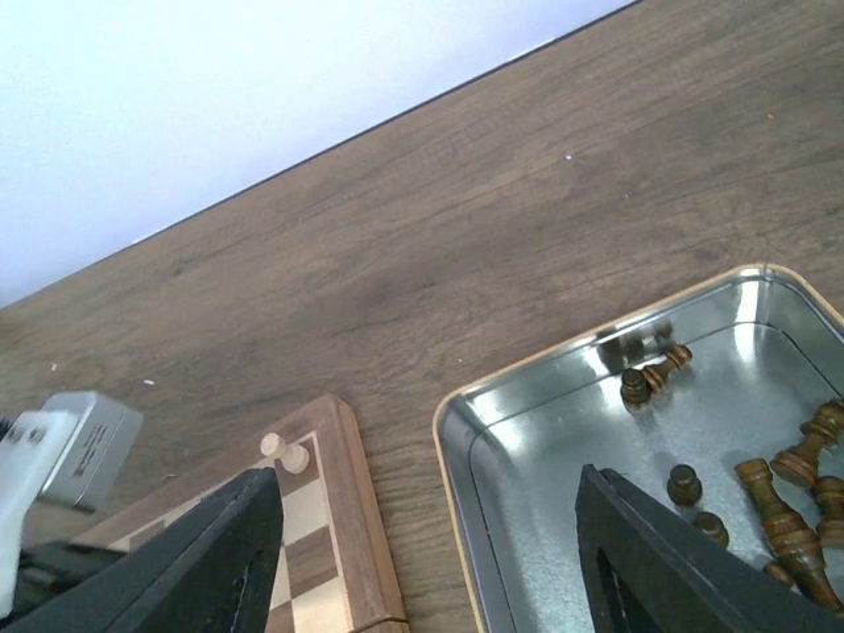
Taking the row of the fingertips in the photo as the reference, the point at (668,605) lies below it.
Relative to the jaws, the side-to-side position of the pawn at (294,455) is 3.2 inches to the left.
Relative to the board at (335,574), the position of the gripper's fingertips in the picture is higher.
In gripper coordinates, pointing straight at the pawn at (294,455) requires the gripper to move down.
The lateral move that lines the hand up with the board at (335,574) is 1.9 inches to the left.
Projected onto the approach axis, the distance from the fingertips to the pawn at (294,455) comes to 7.0 inches.
